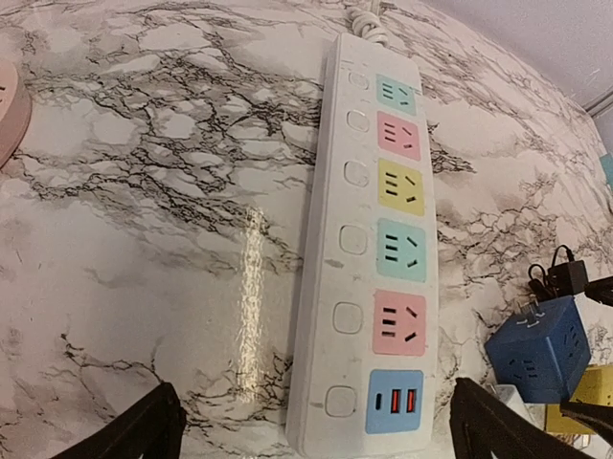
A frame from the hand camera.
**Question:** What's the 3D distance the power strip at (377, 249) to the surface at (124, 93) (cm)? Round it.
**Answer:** It's about 20 cm.

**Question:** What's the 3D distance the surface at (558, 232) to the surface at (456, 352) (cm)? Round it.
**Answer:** It's about 23 cm.

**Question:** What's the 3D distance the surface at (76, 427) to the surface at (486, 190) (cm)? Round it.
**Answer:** It's about 36 cm.

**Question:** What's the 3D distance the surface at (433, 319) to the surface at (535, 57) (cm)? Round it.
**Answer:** It's about 64 cm.

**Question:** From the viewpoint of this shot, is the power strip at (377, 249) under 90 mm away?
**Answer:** no

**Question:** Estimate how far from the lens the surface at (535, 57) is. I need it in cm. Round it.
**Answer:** Estimated at 48 cm.

